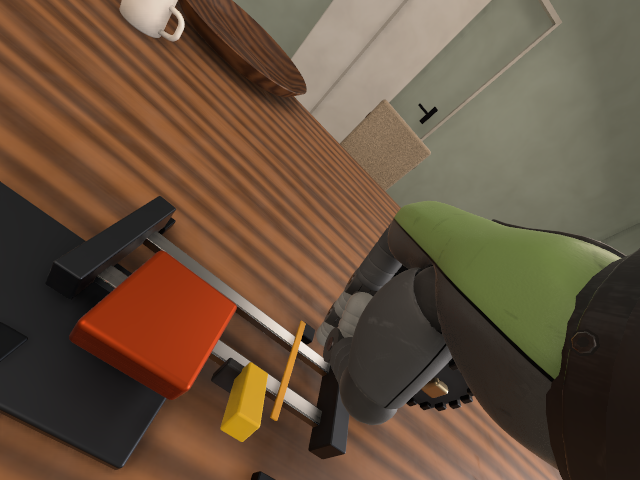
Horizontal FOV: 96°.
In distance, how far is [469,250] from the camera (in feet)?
0.243

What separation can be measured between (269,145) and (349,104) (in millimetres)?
2471

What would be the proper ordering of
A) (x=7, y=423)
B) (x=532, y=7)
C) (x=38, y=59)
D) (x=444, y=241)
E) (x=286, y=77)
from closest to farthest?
1. (x=444, y=241)
2. (x=7, y=423)
3. (x=38, y=59)
4. (x=286, y=77)
5. (x=532, y=7)

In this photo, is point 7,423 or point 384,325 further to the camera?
point 7,423

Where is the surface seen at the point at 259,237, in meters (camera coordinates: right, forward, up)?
(-0.099, 0.472, 0.004)

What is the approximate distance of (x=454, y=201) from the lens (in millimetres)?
3286

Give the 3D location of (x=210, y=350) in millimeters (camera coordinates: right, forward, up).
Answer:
(-91, 239, -92)

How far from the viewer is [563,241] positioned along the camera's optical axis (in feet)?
0.208

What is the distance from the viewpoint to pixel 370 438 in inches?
15.52

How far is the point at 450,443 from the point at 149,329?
553 millimetres

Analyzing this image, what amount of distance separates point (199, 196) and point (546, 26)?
10.785 ft

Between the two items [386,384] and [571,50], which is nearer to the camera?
[386,384]

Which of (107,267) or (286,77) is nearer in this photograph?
(107,267)

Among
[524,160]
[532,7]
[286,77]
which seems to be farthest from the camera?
[524,160]

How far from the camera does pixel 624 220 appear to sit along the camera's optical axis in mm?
3056

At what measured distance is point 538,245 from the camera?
0.205ft

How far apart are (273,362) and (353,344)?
0.289 metres

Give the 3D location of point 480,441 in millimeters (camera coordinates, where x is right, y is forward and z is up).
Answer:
(327, 587, -411)

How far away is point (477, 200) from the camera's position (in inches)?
127.24

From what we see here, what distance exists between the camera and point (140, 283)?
230mm

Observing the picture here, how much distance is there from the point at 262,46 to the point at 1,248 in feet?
3.458

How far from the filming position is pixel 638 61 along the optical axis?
237.9 centimetres

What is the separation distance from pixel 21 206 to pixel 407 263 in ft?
1.092
